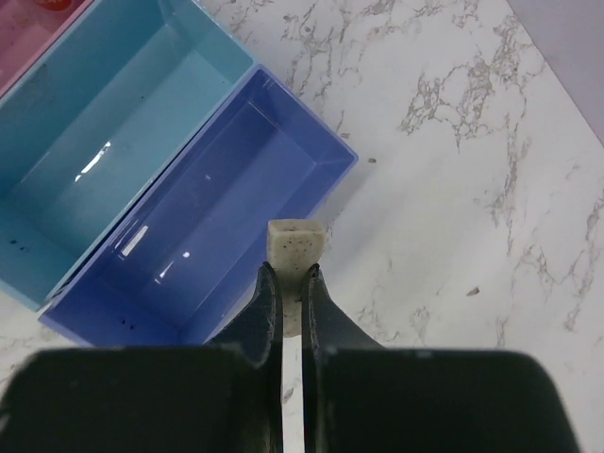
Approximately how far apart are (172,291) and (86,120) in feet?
0.41

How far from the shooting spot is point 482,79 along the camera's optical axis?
0.29 metres

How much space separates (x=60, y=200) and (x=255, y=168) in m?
0.13

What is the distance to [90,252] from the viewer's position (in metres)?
0.18

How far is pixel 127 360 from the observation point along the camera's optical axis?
0.111 feet

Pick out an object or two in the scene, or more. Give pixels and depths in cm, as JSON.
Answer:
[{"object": "violet-blue bin", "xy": [209, 236], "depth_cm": 25.9}, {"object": "light blue bin", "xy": [104, 142], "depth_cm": 24.0}, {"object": "small cream speckled block", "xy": [296, 247], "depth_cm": 13.1}]

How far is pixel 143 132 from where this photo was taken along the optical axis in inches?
9.63

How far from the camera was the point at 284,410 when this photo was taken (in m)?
0.07

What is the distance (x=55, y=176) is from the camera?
23.5 cm

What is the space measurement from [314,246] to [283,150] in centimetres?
14.7

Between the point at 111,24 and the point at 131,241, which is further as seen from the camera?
the point at 131,241

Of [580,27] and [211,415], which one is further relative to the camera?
[580,27]

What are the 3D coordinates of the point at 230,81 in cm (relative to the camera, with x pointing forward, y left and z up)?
(25.1, 4.8, 10.0)

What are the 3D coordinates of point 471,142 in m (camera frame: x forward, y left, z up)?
(0.298, -0.139, 0.068)

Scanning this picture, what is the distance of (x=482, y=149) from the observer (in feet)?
0.98

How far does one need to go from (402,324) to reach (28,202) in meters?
0.28

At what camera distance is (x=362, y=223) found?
0.28 metres

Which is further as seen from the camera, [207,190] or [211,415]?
[207,190]
